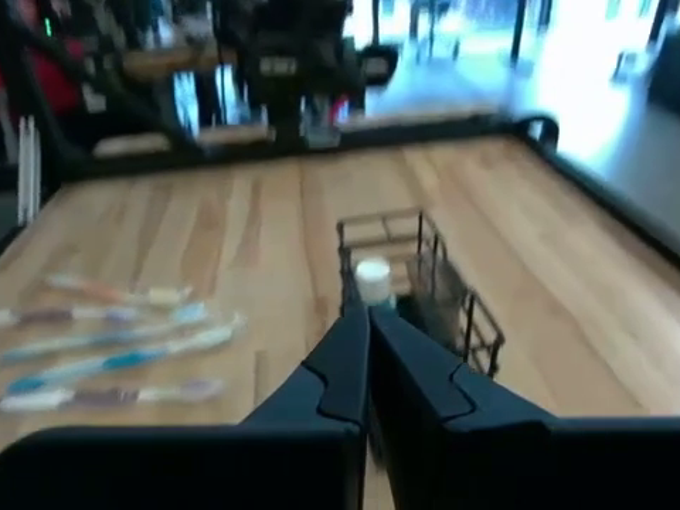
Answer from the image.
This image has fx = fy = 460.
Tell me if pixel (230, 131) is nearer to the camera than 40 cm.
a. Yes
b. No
b
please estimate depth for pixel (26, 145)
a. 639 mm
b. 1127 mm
a
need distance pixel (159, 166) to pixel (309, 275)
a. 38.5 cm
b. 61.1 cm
a
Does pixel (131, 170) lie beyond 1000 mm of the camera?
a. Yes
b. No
b
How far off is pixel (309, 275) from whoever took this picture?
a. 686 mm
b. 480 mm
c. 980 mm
b
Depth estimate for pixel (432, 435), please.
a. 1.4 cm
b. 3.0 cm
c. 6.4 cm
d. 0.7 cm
c
